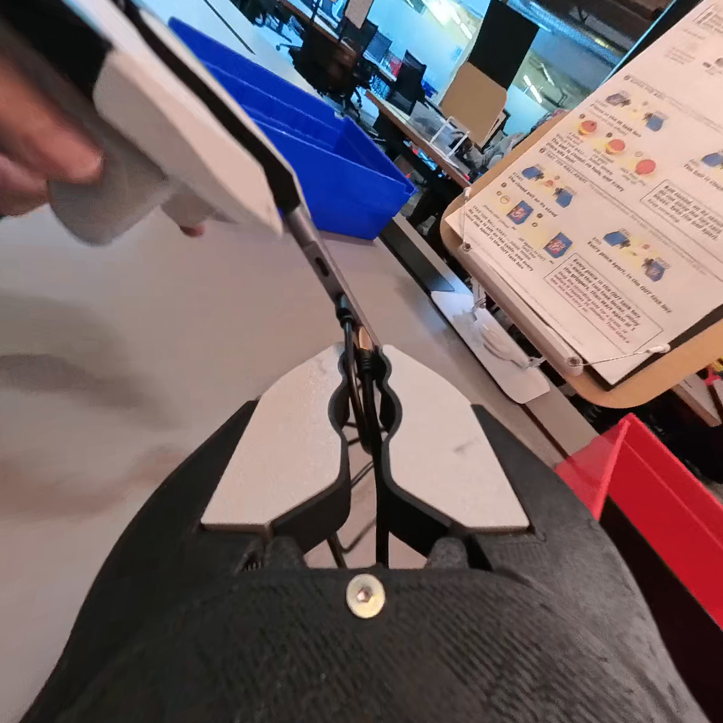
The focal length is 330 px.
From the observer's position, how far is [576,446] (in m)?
0.48

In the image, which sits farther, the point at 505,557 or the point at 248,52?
the point at 248,52

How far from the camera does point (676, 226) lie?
14.22 inches

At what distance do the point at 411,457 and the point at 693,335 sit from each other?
435 millimetres

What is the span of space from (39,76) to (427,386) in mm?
134

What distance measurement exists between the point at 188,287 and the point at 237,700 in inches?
11.33

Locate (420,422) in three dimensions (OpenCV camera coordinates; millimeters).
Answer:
(16, 17, 88)

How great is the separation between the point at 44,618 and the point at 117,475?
5.9cm

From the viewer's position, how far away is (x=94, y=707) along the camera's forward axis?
0.129 feet

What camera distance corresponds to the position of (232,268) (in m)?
0.32

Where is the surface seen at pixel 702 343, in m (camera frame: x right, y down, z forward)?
(0.359, -0.018, 0.341)

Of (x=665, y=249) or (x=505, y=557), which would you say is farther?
(x=665, y=249)

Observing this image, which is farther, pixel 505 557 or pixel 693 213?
pixel 693 213

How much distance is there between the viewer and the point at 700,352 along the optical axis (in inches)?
13.37

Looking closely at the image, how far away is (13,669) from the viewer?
4.60 inches

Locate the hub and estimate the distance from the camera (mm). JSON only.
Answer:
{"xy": [314, 256], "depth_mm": 137}

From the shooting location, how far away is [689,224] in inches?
14.08

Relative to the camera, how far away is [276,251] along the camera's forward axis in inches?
15.01

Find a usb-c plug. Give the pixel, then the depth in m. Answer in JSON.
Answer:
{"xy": [363, 339], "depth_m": 0.134}
